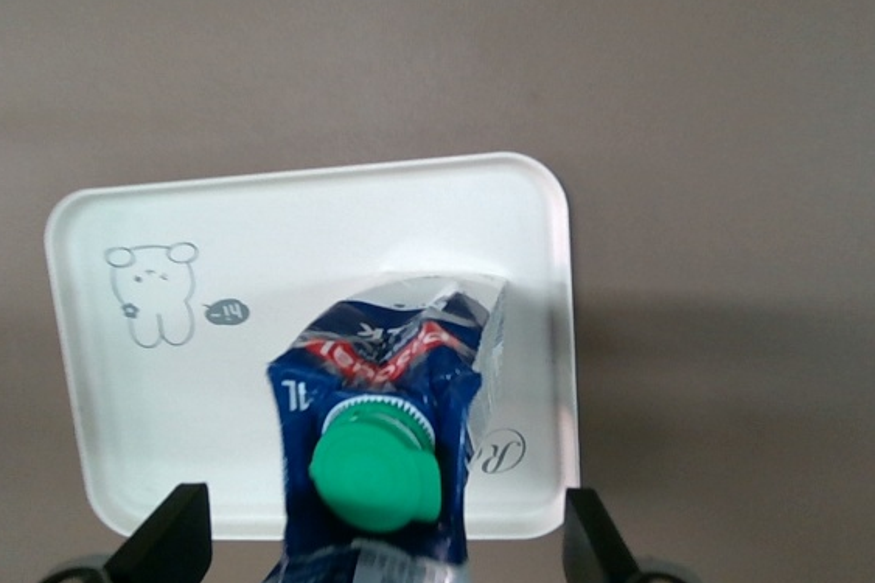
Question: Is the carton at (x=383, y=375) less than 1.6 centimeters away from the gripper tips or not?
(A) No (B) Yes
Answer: A

